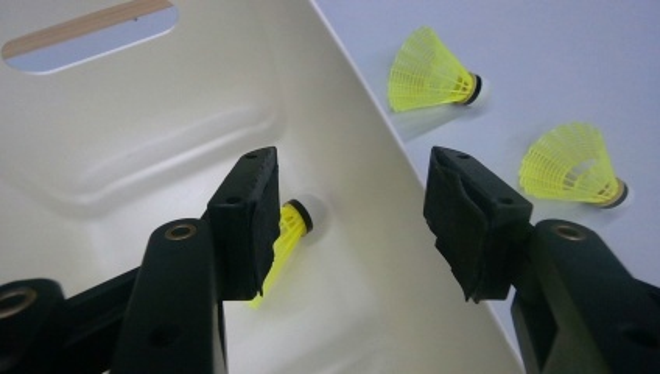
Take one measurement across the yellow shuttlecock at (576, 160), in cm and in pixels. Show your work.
True span ~ 5.9 cm
Edges: (570, 200), (582, 123)
Span in pixels = sqrt((582 - 570)**2 + (200 - 123)**2) = 78 px
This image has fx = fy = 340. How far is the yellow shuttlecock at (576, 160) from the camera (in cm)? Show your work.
Depth = focal length * true span / span in pixels = 340 * 5.9 / 78 = 25.7 cm
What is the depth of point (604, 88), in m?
0.317
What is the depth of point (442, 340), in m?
0.242
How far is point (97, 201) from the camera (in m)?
0.240
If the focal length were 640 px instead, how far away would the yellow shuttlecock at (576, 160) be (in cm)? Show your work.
Depth = focal length * true span / span in pixels = 640 * 5.9 / 78 = 48.4 cm
